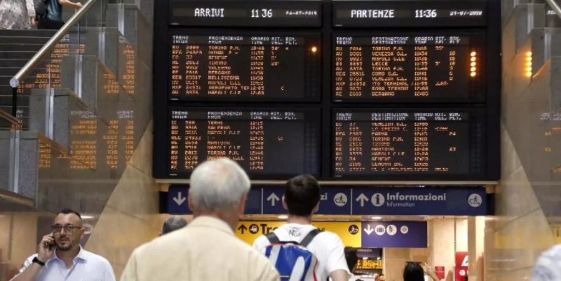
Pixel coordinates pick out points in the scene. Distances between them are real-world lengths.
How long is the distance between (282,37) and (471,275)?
4.41 meters

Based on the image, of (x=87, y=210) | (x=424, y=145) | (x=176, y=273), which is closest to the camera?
(x=176, y=273)

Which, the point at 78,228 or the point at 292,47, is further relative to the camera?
the point at 292,47

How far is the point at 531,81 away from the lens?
10.3m

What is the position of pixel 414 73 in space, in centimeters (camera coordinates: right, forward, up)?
(149, 1123, 74)

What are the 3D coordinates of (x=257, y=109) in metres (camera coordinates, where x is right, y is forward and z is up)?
(-0.25, 11.24, 0.34)

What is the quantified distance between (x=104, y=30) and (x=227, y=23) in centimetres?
172

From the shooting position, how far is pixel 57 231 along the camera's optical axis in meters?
6.35

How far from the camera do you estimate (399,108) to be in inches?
442

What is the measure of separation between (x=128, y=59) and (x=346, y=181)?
9.06 ft

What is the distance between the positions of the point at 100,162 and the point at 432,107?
385 centimetres

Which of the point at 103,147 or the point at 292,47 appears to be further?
the point at 292,47

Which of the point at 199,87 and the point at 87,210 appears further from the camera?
the point at 199,87

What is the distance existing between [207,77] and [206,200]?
26.9 ft

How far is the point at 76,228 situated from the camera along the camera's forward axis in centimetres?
637

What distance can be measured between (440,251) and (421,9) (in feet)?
20.9

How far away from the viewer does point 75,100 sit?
8.62 m

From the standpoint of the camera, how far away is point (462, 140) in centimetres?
1123

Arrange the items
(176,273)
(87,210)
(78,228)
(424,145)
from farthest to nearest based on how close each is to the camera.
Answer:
1. (424,145)
2. (87,210)
3. (78,228)
4. (176,273)

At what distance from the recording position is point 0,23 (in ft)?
38.2

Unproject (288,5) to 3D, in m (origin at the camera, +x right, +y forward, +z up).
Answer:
(0.10, 11.50, 1.53)

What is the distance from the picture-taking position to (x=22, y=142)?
7.61 meters

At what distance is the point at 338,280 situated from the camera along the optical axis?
4.73m
